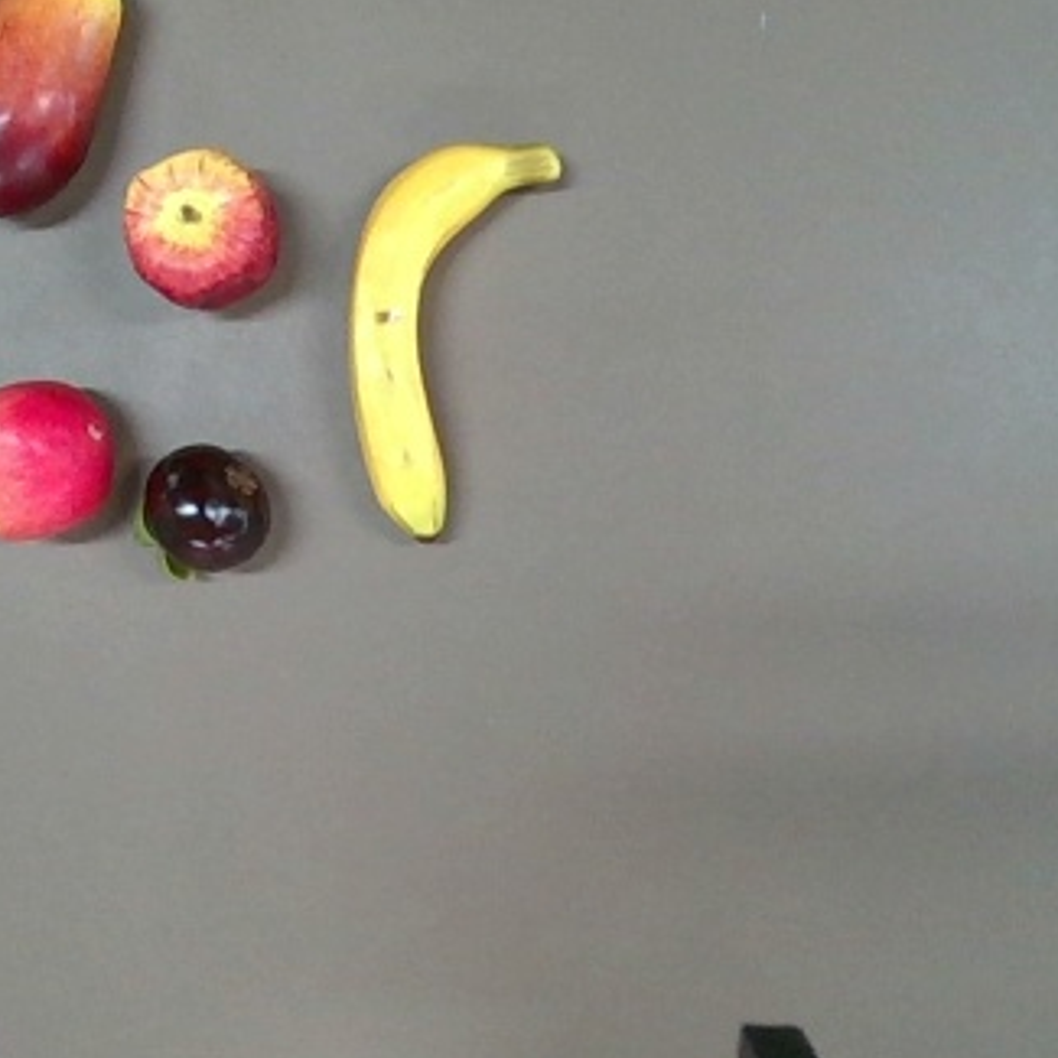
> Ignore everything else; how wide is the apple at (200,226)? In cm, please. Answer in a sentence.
The breadth of the apple at (200,226) is about 6.7 cm.
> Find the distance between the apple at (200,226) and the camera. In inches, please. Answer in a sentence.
The z-distance from the camera to the apple at (200,226) is 21.9 in.
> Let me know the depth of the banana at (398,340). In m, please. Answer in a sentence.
The camera sees the banana at (398,340) at a depth of 0.585 m.
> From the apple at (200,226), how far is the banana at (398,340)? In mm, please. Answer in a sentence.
The segment joining the apple at (200,226) and the banana at (398,340) has a length of 102 mm.
